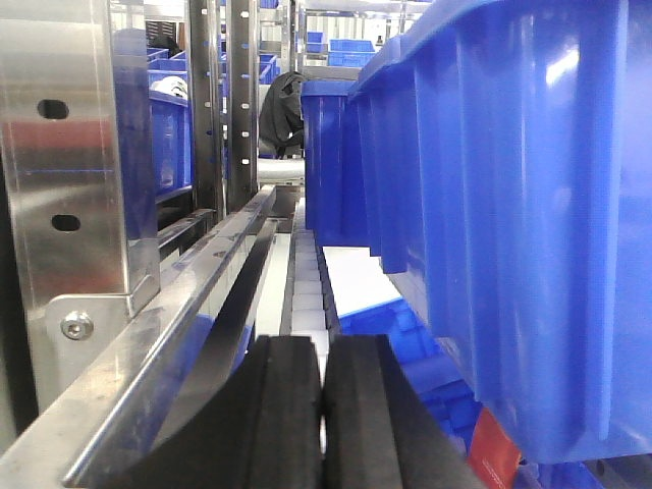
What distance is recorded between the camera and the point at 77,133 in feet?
0.724

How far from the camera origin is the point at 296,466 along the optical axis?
0.068 m

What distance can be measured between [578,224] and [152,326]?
0.601ft

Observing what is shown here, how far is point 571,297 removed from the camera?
0.166 m

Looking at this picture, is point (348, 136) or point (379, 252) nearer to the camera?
point (379, 252)

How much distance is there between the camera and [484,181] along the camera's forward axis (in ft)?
0.604

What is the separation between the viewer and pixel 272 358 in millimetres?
95

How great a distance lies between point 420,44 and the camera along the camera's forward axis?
0.226 meters

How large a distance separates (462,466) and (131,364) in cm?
18.9

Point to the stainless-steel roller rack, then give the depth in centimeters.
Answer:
(71, 153), 22.4 centimeters

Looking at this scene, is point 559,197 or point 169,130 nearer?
point 559,197

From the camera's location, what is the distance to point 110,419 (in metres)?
0.201

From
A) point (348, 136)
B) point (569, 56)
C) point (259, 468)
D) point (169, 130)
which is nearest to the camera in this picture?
point (259, 468)

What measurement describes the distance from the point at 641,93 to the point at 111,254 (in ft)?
0.727

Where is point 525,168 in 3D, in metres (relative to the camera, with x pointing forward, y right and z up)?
(0.161, 0.067, 0.017)

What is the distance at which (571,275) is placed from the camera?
164 millimetres

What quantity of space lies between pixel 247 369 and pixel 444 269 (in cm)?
17.2

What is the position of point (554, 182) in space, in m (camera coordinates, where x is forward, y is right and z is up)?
(0.159, 0.076, 0.012)
